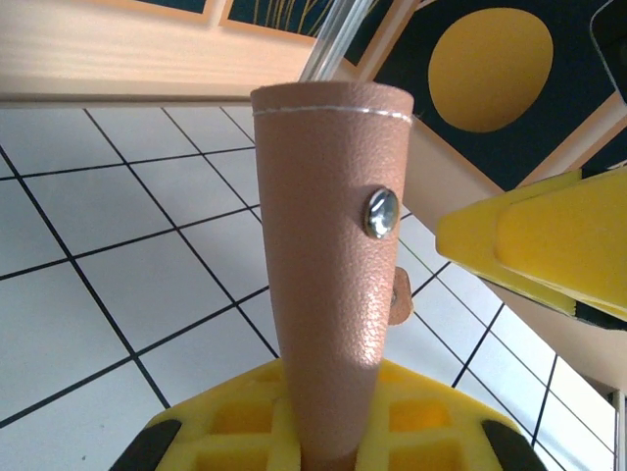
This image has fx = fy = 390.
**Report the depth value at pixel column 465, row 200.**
651 millimeters

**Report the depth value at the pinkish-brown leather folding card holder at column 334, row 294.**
50 millimeters

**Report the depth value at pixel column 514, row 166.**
597 millimeters

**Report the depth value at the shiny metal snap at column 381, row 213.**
48 millimeters

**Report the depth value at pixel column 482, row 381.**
449 millimeters

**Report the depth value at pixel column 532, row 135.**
574 millimeters

